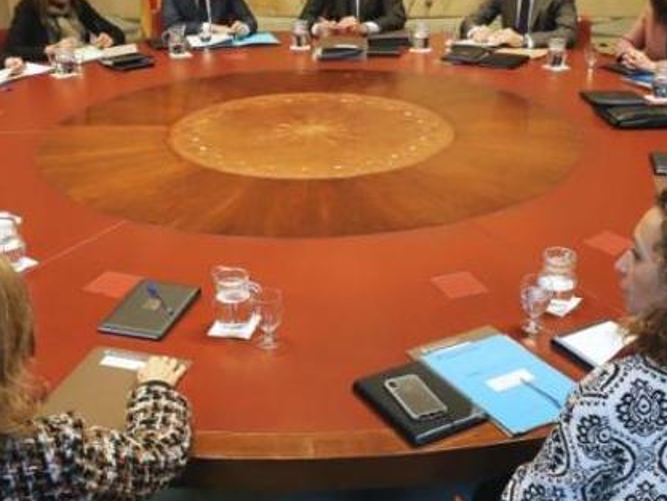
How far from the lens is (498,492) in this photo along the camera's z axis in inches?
81.0

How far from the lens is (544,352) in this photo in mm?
2043

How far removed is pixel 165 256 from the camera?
8.23ft

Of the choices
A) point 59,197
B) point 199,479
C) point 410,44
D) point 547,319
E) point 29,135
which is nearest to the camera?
point 199,479

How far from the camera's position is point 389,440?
177 centimetres

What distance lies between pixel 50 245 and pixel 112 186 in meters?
0.47

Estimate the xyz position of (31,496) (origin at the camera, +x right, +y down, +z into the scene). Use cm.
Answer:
(-46, 37, 141)

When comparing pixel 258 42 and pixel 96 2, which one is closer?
pixel 258 42

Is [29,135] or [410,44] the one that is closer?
[29,135]

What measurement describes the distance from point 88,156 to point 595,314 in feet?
6.19

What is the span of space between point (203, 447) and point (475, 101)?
2.49 meters

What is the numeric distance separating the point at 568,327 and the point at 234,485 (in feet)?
2.82

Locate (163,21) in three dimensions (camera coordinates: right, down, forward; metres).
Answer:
(-0.96, -1.29, 5.22)

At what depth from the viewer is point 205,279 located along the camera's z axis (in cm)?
238

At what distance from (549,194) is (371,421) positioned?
1.32 metres

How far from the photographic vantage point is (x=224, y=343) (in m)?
2.09

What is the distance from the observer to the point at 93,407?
6.07 ft

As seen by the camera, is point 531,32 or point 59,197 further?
point 531,32

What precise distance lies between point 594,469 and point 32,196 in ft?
6.70

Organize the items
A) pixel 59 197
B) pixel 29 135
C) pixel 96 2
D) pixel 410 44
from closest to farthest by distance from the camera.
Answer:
pixel 59 197 → pixel 29 135 → pixel 410 44 → pixel 96 2

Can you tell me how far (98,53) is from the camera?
14.8ft

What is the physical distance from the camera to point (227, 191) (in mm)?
2965

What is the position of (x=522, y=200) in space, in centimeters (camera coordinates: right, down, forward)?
(58, -15, 284)
